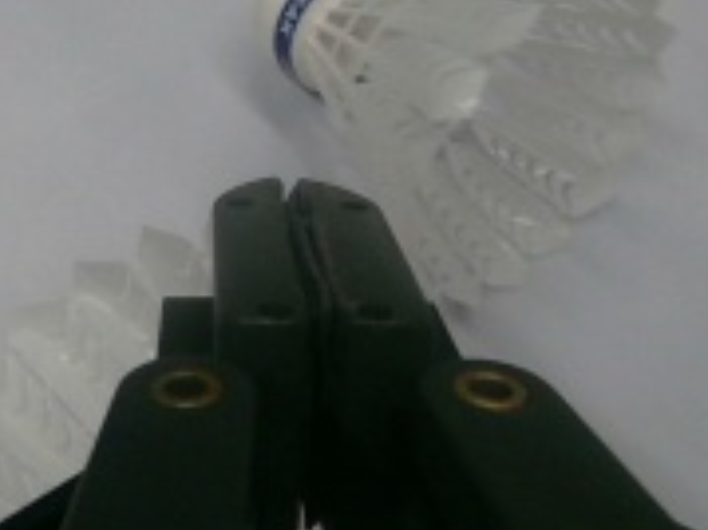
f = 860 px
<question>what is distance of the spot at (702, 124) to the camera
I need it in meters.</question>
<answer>0.194 meters</answer>
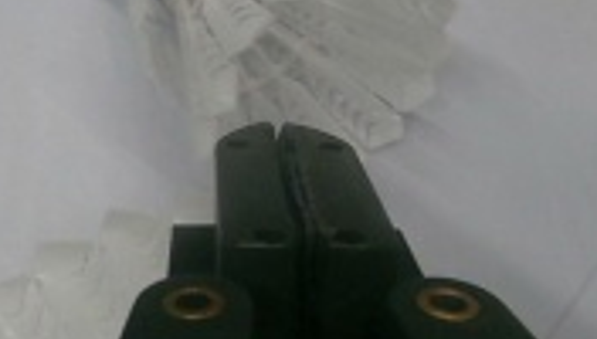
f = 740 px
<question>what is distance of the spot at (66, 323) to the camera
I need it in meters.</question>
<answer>0.169 meters</answer>
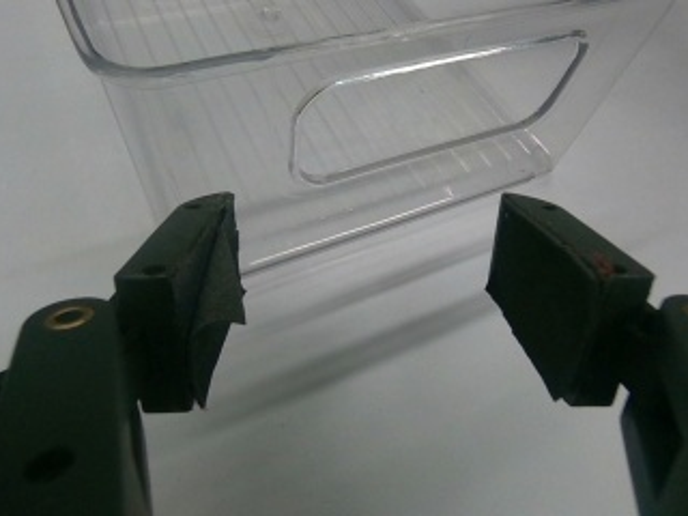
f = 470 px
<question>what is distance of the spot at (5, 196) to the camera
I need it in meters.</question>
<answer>0.156 meters</answer>
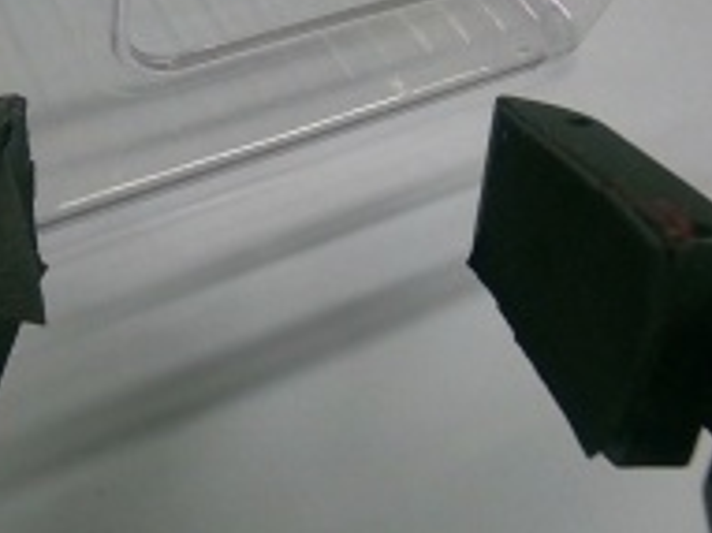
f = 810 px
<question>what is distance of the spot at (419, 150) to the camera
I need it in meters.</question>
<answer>0.175 meters</answer>
